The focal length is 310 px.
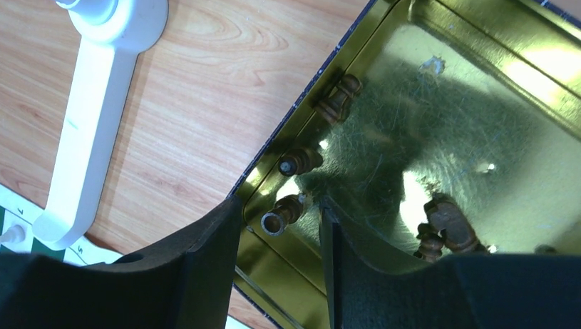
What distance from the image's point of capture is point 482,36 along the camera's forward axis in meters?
0.149

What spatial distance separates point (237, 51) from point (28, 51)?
18.5cm

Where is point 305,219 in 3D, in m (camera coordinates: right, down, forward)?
(0.009, 0.034, 0.192)

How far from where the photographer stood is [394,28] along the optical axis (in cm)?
16.1

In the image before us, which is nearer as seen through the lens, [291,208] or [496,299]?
[496,299]

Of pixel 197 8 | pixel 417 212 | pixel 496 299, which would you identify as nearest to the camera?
pixel 496 299

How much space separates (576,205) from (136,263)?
19.4cm

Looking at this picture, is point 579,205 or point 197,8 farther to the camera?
point 197,8

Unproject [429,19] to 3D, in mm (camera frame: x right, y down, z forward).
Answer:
(71, -74, 155)

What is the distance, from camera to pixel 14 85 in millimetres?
254

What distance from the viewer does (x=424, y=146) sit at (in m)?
0.166

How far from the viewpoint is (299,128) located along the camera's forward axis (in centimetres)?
17.6

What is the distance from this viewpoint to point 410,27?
6.24 inches

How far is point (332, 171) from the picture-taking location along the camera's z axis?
0.182 metres

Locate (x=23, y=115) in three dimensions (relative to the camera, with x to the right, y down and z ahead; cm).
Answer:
(-22.4, -4.1, 25.6)

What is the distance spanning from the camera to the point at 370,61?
16.6 cm

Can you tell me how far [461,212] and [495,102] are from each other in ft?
0.190

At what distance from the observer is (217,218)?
109 millimetres

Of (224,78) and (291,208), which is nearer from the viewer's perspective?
(291,208)

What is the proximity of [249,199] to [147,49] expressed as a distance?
0.413 feet

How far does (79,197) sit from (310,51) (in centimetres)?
19.5

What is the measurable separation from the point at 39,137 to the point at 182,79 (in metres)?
0.149

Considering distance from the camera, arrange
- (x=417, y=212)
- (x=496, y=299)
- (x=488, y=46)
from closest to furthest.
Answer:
(x=496, y=299) → (x=488, y=46) → (x=417, y=212)
